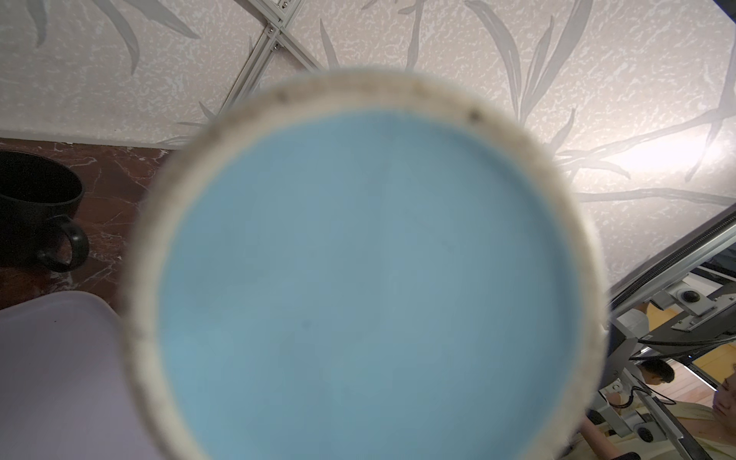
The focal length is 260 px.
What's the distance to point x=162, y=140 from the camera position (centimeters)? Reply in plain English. Judging by eye, point x=162, y=140 is 64.4 cm from the camera.
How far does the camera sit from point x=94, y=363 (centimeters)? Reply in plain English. Point x=94, y=363 has a depth from the camera of 28.9 cm.
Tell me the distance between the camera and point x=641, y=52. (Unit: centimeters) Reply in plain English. Point x=641, y=52 lies at roughly 51.4 cm from the camera.
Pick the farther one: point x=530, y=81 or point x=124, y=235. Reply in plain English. Given point x=530, y=81 and point x=124, y=235, the farther one from the lens is point x=530, y=81.
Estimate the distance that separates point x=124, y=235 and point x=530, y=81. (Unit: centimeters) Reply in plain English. distance from point x=124, y=235 to point x=530, y=81 is roughly 82.9 cm
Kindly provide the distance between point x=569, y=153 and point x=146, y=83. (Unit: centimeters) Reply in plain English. Point x=569, y=153 and point x=146, y=83 are 92.1 cm apart.
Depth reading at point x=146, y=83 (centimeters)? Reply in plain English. Point x=146, y=83 is at a depth of 53.4 cm.
